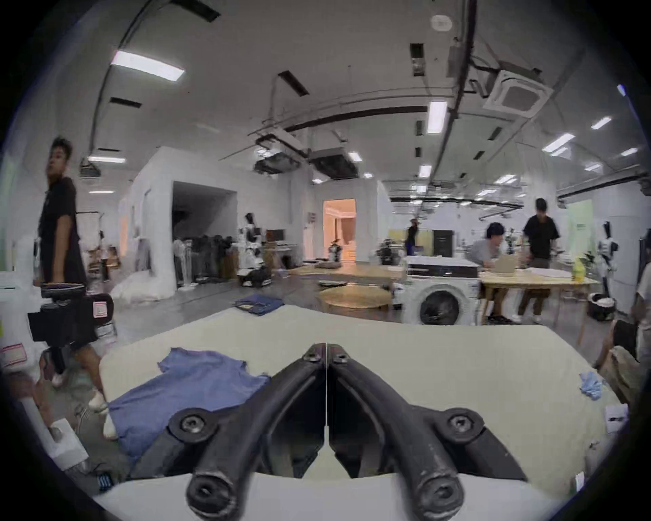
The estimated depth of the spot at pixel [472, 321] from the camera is 45.8 in.
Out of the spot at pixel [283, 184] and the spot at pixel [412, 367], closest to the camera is the spot at pixel [412, 367].
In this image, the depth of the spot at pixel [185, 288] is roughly 140.6 in.
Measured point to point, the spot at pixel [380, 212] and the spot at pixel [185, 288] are 238.8 in apart.
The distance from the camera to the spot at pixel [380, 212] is 244.8 in.
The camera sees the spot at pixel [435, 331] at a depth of 33.0 in.
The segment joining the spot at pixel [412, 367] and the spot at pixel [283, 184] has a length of 266.6 in.
